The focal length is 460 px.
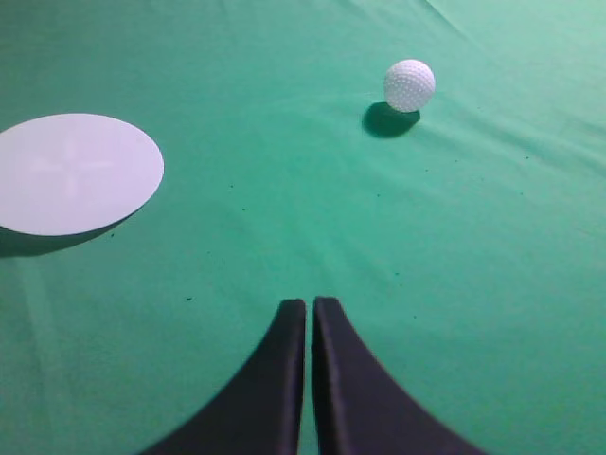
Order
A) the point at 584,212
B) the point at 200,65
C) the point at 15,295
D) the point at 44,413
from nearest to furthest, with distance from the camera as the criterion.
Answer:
the point at 44,413 → the point at 15,295 → the point at 584,212 → the point at 200,65

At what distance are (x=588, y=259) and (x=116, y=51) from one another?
0.42 metres

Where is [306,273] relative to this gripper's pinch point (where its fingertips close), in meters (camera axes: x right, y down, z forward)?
(0.000, 0.004, 0.146)

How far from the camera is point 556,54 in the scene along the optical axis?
1.462 ft

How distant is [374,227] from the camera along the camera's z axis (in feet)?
0.96

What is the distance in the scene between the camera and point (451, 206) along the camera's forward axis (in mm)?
305

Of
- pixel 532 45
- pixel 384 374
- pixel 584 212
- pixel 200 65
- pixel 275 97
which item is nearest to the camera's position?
pixel 384 374

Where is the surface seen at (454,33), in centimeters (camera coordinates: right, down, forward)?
(15.3, -17.9, 47.2)

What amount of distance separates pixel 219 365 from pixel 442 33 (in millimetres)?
396

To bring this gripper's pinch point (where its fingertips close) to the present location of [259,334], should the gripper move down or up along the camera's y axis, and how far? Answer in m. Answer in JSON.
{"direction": "down", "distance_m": 0.031}

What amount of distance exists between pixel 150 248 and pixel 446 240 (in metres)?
0.18

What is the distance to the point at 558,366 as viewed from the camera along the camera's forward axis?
23.1 cm

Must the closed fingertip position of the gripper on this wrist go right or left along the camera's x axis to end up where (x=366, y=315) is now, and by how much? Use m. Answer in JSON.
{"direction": "right", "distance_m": 0.032}

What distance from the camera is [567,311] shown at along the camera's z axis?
0.827ft

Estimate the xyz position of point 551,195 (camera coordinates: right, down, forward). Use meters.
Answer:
(0.166, -0.011, 0.313)

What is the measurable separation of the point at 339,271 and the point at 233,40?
0.29 m

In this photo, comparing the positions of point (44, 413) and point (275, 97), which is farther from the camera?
point (275, 97)

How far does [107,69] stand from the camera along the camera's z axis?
414mm

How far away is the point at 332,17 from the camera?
19.45 inches

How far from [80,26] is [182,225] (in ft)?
0.99

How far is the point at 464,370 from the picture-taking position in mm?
229

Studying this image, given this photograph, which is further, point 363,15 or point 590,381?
point 363,15

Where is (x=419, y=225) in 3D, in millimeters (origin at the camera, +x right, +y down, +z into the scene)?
(73, 8, 293)

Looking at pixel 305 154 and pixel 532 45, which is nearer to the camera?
pixel 305 154

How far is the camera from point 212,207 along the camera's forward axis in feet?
0.99

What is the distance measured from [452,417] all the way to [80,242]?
22.5 centimetres

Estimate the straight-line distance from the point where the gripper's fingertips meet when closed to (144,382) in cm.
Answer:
13.7
